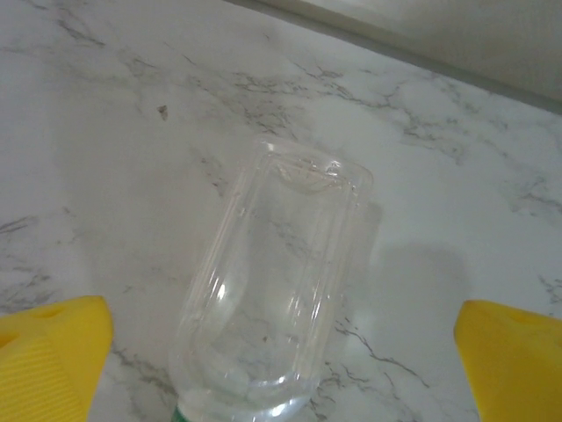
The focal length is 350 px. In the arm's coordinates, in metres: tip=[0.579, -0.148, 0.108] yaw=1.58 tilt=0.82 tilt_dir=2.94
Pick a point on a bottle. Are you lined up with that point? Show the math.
Bottle: pixel (256, 318)
Going straight down, the gripper lands at: (245, 312)
Error right in the picture ≈ 0.006 m
Error up in the picture ≈ -0.002 m
Picture right, in the arm's axes = (cos(yaw), sin(yaw)) = (cos(1.58), sin(1.58)) = (-0.009, 1.000)
Picture up, in the arm's axes = (-sin(yaw), cos(yaw)) = (-1.000, -0.009)
Move = error right × picture right + error up × picture up = 0.006 × (-0.009, 1.000) + (-0.002) × (-1.000, -0.009) = (0.002, 0.006) m
New position = tip + move = (0.579, -0.148) + (0.002, 0.006) = (0.581, -0.142) m
Distance to move = √(0.002² + 0.006²) = 0.006 m
Lined up (within 0.02 m)? 0.006 < 0.02, so yes
